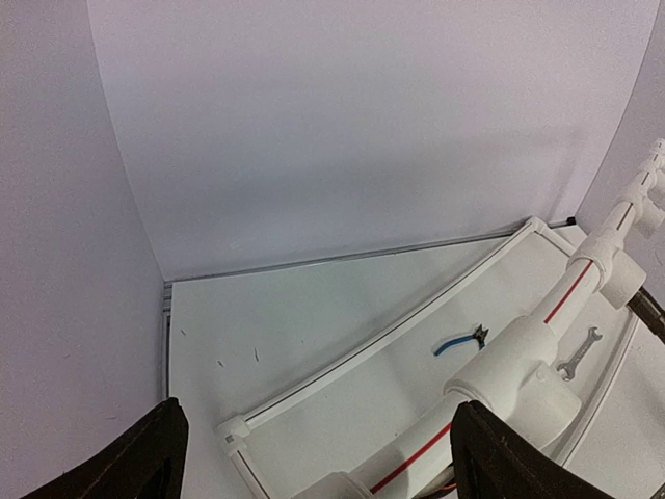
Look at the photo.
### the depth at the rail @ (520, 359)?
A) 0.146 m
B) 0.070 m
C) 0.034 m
A

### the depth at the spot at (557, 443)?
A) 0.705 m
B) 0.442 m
B

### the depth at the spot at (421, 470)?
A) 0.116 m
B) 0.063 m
A

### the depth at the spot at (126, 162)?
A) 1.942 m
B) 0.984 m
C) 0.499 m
C

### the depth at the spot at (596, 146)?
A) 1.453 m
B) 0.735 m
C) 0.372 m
B

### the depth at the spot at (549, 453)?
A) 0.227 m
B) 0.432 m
B

